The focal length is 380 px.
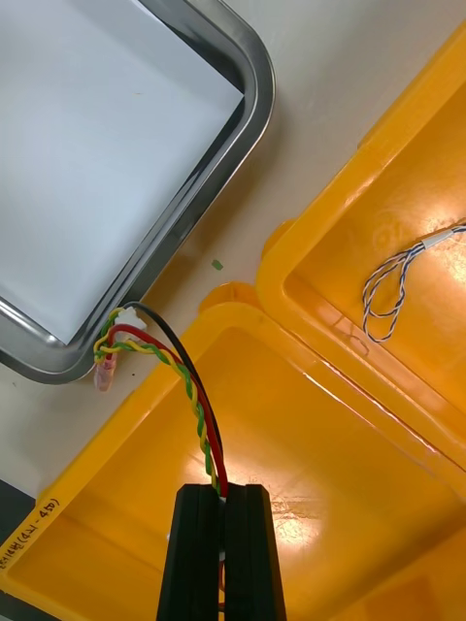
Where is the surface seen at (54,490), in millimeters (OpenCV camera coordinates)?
(-116, 123, 260)

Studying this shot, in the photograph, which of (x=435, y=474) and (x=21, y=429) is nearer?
(x=435, y=474)

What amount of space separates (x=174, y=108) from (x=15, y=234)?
138mm

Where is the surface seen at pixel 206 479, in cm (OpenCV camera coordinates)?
(-1.6, 14.9, 33.6)

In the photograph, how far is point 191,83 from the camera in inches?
8.87

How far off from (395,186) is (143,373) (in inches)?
8.86

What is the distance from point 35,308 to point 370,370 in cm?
23.5

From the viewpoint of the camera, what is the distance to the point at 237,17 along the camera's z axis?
0.19 m

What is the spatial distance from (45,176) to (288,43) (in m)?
0.17

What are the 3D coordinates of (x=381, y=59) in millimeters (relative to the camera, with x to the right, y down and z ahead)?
(92, -147, 222)

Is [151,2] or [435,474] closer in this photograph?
[151,2]

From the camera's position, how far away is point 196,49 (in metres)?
0.22

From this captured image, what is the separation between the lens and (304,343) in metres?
0.21

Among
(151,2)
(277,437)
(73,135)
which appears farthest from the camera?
(277,437)

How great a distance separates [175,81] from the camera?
0.741 feet

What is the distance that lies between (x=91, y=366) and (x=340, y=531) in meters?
0.27

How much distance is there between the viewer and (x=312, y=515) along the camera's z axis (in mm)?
347

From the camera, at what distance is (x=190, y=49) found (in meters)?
0.22

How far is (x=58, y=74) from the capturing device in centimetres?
22.7

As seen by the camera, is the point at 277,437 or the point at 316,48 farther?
the point at 277,437

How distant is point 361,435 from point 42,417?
268 millimetres

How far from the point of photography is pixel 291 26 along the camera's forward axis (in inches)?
8.61

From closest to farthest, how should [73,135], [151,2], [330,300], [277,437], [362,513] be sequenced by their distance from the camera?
1. [151,2]
2. [73,135]
3. [330,300]
4. [277,437]
5. [362,513]
